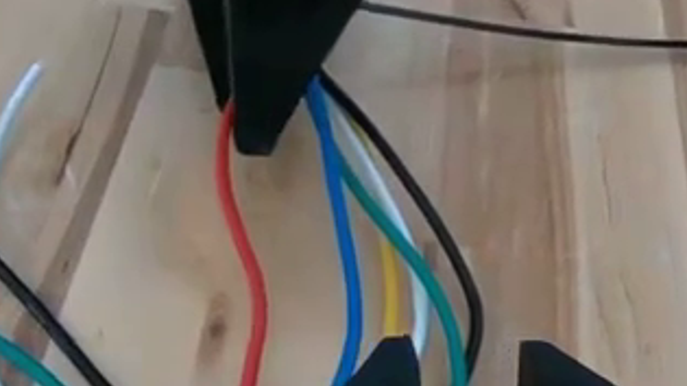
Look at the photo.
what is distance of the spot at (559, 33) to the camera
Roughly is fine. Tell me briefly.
319 millimeters or so.
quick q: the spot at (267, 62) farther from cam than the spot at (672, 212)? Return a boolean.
false
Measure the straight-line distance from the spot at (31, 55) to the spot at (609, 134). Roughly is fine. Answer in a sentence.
My estimate is 236 millimeters.
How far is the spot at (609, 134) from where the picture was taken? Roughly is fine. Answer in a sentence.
It's roughly 289 millimeters from the lens.
